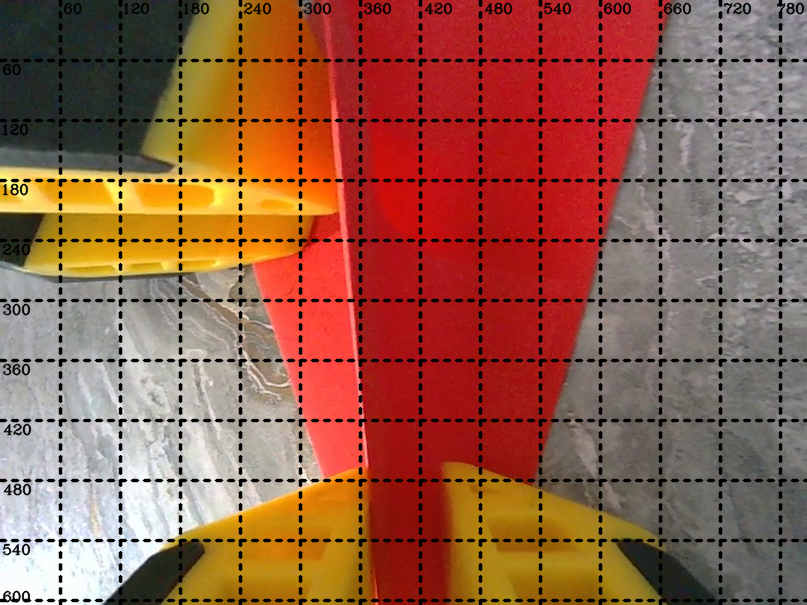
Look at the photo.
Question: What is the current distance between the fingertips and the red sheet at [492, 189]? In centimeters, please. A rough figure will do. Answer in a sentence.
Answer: Measured from the fingertips, the red sheet at [492, 189] is 6 cm away.

